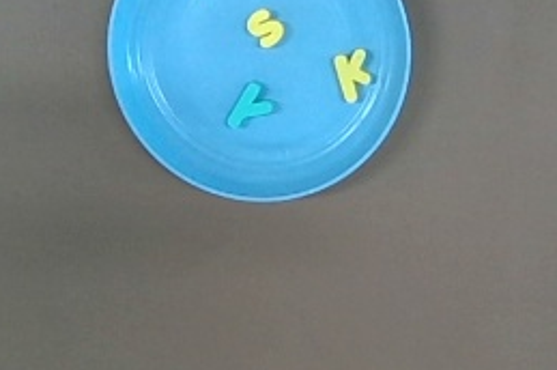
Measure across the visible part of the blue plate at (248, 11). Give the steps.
Physical size ≈ 19.7 cm
Opposite edges: (108, 50), (409, 50)
Size in the image = 409 - 108 = 301 px
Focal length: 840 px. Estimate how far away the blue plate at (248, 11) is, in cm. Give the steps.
Depth = focal length · physical size / size in the image = 840 · 19.7 / 301 = 55.0 cm
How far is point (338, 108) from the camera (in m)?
0.565
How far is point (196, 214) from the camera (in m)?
0.584
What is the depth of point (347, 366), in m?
0.597
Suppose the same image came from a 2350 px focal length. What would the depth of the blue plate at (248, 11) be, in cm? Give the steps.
Depth = focal length · physical size / size in the image = 2350 · 19.7 / 301 = 153.8 cm
